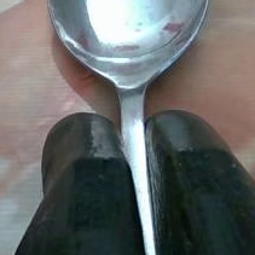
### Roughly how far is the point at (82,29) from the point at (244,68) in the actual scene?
4.4cm

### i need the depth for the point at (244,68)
12.8cm

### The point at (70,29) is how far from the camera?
13.3cm

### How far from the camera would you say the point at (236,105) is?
12.1cm

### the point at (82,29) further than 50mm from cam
yes

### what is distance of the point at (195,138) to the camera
9.1cm

